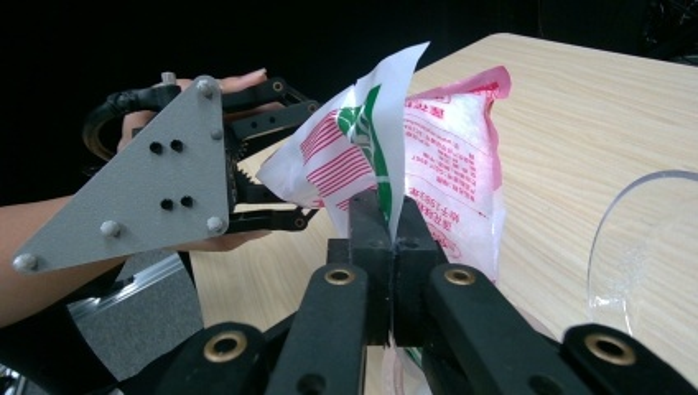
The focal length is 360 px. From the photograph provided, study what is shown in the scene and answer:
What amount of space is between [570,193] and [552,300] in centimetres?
11.6

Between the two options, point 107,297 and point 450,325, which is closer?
point 450,325

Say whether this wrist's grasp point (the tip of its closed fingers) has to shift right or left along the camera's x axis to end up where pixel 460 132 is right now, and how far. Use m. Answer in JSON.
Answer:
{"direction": "right", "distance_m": 0.038}

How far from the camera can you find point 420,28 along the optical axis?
4.588ft

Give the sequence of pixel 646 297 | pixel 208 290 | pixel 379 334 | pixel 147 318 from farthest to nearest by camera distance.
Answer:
pixel 147 318
pixel 208 290
pixel 646 297
pixel 379 334

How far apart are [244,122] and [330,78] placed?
958 millimetres

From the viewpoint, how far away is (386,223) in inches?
3.64

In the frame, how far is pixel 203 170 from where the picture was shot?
0.133 meters

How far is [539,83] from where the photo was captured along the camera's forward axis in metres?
0.471

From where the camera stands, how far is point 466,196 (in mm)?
146

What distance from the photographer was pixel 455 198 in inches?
5.75

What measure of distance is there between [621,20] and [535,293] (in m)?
1.482

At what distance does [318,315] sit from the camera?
6.1cm

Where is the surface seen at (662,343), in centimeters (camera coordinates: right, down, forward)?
(19.4, 9.0, 21.9)

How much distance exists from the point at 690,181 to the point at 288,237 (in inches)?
12.83

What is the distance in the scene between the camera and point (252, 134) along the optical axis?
7.40 inches

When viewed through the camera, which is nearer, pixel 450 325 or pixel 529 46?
pixel 450 325

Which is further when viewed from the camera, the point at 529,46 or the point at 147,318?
the point at 147,318

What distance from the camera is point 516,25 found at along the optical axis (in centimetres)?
138.6

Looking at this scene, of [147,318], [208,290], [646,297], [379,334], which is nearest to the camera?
[379,334]

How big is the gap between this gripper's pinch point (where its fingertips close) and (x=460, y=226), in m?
0.051

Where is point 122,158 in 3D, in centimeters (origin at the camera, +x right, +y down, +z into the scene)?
(-7.8, -1.3, 12.3)

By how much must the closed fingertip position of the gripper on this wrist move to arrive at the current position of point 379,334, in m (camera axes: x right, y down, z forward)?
(-0.002, 0.026, -0.029)

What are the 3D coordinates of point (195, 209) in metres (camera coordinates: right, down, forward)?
(-0.057, 0.005, 0.133)

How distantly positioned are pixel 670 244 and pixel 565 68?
0.308 meters

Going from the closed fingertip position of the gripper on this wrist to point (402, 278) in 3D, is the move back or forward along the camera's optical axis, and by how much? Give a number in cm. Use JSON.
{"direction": "back", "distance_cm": 3.3}

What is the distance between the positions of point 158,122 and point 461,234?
0.123 meters
